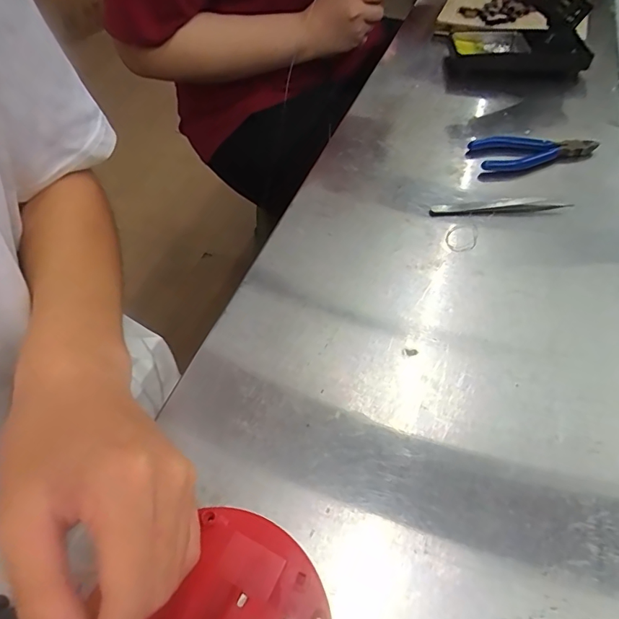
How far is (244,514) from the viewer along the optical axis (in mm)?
254

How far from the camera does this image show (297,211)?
419 millimetres

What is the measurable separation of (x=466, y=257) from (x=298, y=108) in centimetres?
43.7

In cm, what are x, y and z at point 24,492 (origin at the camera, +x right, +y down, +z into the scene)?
(-11.5, 7.4, 18.4)

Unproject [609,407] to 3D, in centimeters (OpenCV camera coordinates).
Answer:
(19.4, 6.4, 29.5)

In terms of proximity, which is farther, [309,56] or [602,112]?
[309,56]

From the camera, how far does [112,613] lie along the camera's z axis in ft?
0.547

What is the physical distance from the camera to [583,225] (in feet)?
1.329

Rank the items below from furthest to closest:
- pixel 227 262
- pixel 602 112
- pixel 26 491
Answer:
pixel 227 262, pixel 602 112, pixel 26 491

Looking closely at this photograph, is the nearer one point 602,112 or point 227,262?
point 602,112

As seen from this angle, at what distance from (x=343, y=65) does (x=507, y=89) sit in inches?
10.30

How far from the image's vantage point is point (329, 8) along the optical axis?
0.646 metres

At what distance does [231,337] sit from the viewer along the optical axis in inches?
13.32

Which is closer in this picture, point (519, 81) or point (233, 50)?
point (519, 81)

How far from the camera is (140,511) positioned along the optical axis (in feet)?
0.565

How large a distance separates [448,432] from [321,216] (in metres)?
0.220

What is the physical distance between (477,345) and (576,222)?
0.178 metres

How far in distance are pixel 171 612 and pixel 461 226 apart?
1.147 feet

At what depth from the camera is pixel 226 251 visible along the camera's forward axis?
1.434m

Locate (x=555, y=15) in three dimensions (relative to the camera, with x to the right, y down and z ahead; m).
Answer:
(0.303, -0.362, 0.561)

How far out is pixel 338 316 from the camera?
344 millimetres

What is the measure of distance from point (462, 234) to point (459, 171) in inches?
3.62

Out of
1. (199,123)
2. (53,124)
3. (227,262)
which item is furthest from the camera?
(227,262)
